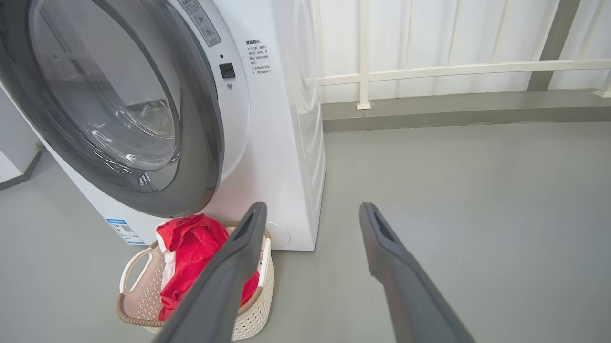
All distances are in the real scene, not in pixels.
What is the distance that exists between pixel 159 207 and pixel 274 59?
371mm

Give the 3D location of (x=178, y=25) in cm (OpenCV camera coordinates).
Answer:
(-17.3, -20.4, 30.9)

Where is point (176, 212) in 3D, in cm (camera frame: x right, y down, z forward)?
(-25.9, 7.8, 46.4)

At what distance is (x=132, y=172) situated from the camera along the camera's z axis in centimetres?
46.1

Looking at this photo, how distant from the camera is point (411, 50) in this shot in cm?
104.2

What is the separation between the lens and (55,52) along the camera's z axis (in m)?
0.378

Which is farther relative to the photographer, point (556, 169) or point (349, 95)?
point (349, 95)

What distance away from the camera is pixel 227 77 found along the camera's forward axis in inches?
14.64

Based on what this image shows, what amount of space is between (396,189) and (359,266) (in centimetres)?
32.6

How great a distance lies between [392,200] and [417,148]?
366 millimetres

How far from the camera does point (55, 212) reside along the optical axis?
3.073 feet

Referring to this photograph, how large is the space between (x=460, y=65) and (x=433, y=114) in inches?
10.01

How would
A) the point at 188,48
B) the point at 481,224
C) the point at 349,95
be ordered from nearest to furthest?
the point at 188,48 < the point at 481,224 < the point at 349,95

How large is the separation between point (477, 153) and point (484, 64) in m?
0.468

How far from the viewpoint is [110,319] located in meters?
0.513

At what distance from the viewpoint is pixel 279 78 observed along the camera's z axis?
346mm

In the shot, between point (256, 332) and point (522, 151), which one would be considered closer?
point (256, 332)

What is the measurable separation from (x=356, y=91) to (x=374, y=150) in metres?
0.375

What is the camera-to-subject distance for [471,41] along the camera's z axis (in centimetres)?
100.2

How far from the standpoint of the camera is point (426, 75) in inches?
42.10

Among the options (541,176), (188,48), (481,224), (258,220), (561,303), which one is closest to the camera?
(258,220)

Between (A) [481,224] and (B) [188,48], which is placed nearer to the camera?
(B) [188,48]

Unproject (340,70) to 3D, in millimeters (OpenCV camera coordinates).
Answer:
(172, -501, 1123)
